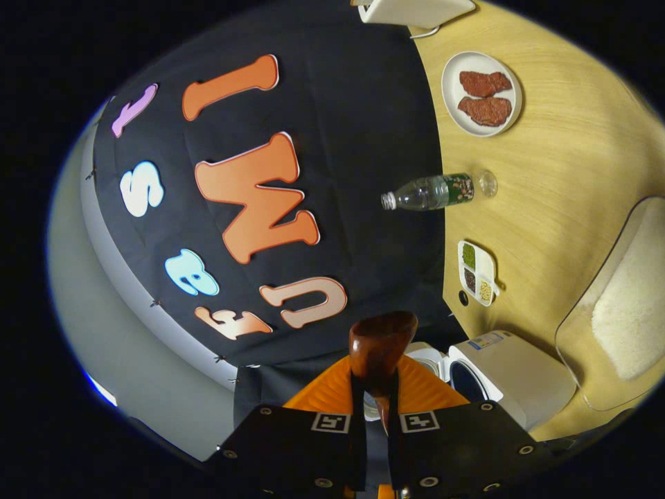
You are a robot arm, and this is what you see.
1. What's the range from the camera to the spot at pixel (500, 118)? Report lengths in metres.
0.216 m from the camera.
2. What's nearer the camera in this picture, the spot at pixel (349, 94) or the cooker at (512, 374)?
Pretty sure it's the cooker at (512, 374).
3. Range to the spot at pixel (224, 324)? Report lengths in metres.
It's roughly 0.954 m from the lens.
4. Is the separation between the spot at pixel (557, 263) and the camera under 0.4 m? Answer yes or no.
yes
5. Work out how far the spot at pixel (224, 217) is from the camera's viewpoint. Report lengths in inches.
I'd estimate 25.3 in.
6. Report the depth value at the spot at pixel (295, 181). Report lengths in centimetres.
Somewhere near 59.1 cm.
